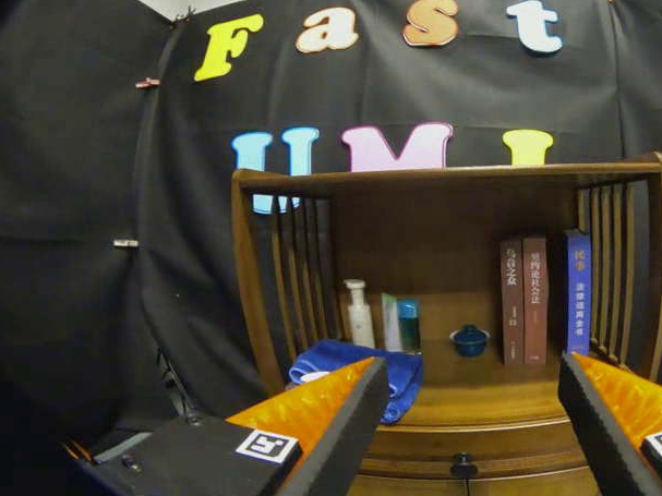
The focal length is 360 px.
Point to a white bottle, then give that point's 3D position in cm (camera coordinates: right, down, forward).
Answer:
[359, 314], at (4.7, 14.2, 66.5)

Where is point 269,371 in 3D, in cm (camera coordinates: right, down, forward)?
(-10.1, 19.7, 48.4)

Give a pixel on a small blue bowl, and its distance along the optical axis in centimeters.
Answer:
[469, 340], 60.8 centimeters

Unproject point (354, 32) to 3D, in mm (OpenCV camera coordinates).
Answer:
(9, -874, 1081)

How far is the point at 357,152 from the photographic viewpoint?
3.724 ft

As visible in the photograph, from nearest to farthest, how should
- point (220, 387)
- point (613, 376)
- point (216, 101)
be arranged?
point (613, 376)
point (216, 101)
point (220, 387)

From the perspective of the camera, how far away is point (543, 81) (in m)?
0.924

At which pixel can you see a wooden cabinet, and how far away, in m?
(467, 459), 0.393 m

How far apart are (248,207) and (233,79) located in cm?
101.7

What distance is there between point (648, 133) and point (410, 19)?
38.41 inches

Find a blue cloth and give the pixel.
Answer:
(336, 363)

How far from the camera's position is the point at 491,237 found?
667 millimetres

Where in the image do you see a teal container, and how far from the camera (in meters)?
[408, 325], 0.641 meters

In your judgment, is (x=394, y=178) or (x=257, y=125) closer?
(x=394, y=178)

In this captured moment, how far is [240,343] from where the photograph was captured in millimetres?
1296

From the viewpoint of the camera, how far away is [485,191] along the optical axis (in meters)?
0.661

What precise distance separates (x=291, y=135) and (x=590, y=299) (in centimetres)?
104.0

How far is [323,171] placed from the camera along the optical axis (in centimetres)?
115.7

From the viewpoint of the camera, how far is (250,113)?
118.5 centimetres

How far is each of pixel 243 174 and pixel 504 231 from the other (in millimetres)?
512

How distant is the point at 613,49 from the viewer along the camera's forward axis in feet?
2.678

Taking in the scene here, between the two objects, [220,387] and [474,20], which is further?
[220,387]
